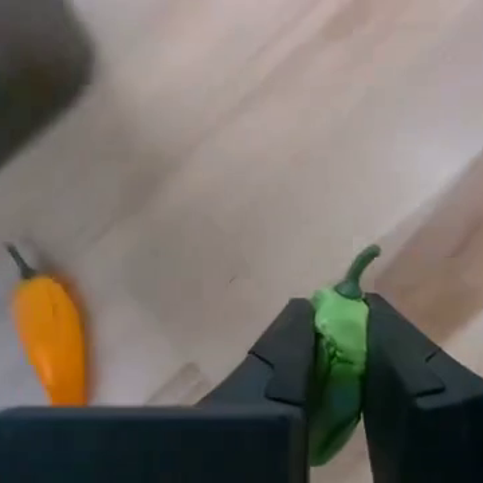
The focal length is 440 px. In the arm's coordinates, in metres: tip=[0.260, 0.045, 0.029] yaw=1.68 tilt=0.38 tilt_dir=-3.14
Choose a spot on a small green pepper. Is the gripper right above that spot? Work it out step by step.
Small green pepper: at (338, 340)
Going straight down, the gripper lands at: (314, 301)
Gap right in the picture ≈ -0.001 m
Gap up in the picture ≈ 0.000 m
Picture right, in the arm's axes = (cos(yaw), sin(yaw)) = (cos(1.68), sin(1.68)) = (-0.109, 0.994)
Picture up, in the arm's axes = (-sin(yaw), cos(yaw)) = (-0.994, -0.109)
Move = gap right * picture right + gap up * picture up = -0.001 * (-0.109, 0.994) + 0.000 * (-0.994, -0.109) = (0.000, -0.001) m
Goal = tip + move = (0.260, 0.045) + (0.000, -0.001) = (0.260, 0.044) m
Length of the move = sqrt(0.000^2 + (-0.001)^2) = 0.001 m
Lined up (within 0.02 m)? 0.001 < 0.02, so yes
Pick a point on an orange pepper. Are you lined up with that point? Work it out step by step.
Orange pepper: at (50, 334)
Going straight down, the gripper lands at: (314, 301)
Gap right in the picture ≈ -0.086 m
Gap up in the picture ≈ -0.009 m
Picture right, in the arm's axes = (cos(yaw), sin(yaw)) = (cos(1.68), sin(1.68)) = (-0.109, 0.994)
Picture up, in the arm's axes = (-sin(yaw), cos(yaw)) = (-0.994, -0.109)
Move = gap right * picture right + gap up * picture up = -0.086 * (-0.109, 0.994) + (-0.009) * (-0.994, -0.109) = (0.018, -0.085) m
Goal = tip + move = (0.260, 0.045) + (0.018, -0.085) = (0.278, -0.040) m
Length of the move = sqrt(0.018^2 + (-0.085)^2) = 0.087 m
Lined up (within 0.02 m)? 0.087 >= 0.02, so no
